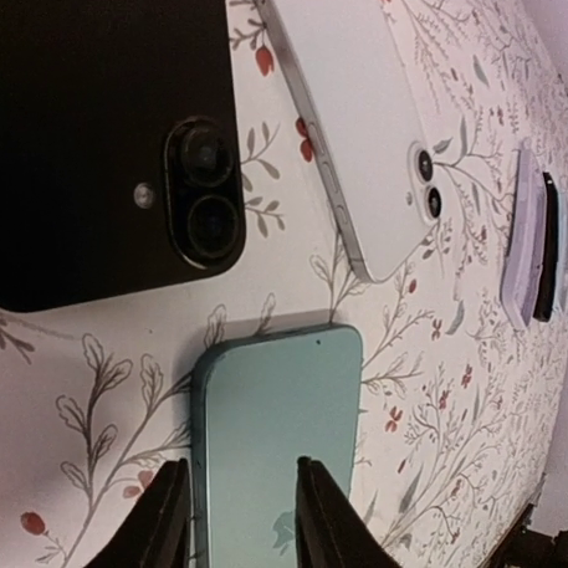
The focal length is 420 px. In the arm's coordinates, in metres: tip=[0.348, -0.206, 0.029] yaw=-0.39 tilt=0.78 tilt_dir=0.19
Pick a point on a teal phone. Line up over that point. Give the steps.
Teal phone: at (275, 399)
Where the gripper would land: (187, 442)
Offset right in the picture ≈ 0.032 m
Offset up in the picture ≈ 0.007 m
Picture right, in the arm's axes = (cos(yaw), sin(yaw)) = (cos(-0.39), sin(-0.39)) = (0.925, -0.380)
Picture up, in the arm's axes = (-sin(yaw), cos(yaw)) = (0.380, 0.925)
Move = offset right × picture right + offset up × picture up = 0.032 × (0.925, -0.380) + 0.007 × (0.380, 0.925) = (0.032, -0.006) m
Goal = tip + move = (0.348, -0.206) + (0.032, -0.006) = (0.380, -0.212) m
Length of the move = √(0.032² + (-0.006)²) = 0.033 m
Lined up already (within 0.02 m)? 0.033 ≥ 0.02, so no
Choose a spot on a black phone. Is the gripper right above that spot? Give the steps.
Black phone: at (101, 160)
Where the gripper would land: (187, 442)
Offset right in the picture ≈ -0.025 m
Offset up in the picture ≈ 0.075 m
Picture right, in the arm's axes = (cos(yaw), sin(yaw)) = (cos(-0.39), sin(-0.39)) = (0.925, -0.380)
Picture up, in the arm's axes = (-sin(yaw), cos(yaw)) = (0.380, 0.925)
Move = offset right × picture right + offset up × picture up = -0.025 × (0.925, -0.380) + 0.075 × (0.380, 0.925) = (0.005, 0.079) m
Goal = tip + move = (0.348, -0.206) + (0.005, 0.079) = (0.353, -0.127) m
Length of the move = √(0.005² + 0.079²) = 0.079 m
Lined up (within 0.02 m)? 0.079 ≥ 0.02, so no
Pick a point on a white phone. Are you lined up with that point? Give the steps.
White phone: at (325, 20)
Where the gripper would land: (187, 442)
Offset right in the picture ≈ 0.053 m
Offset up in the picture ≈ 0.137 m
Picture right, in the arm's axes = (cos(yaw), sin(yaw)) = (cos(-0.39), sin(-0.39)) = (0.925, -0.380)
Picture up, in the arm's axes = (-sin(yaw), cos(yaw)) = (0.380, 0.925)
Move = offset right × picture right + offset up × picture up = 0.053 × (0.925, -0.380) + 0.137 × (0.380, 0.925) = (0.101, 0.107) m
Goal = tip + move = (0.348, -0.206) + (0.101, 0.107) = (0.449, -0.099) m
Length of the move = √(0.101² + 0.107²) = 0.147 m
Lined up (within 0.02 m)? 0.147 ≥ 0.02, so no
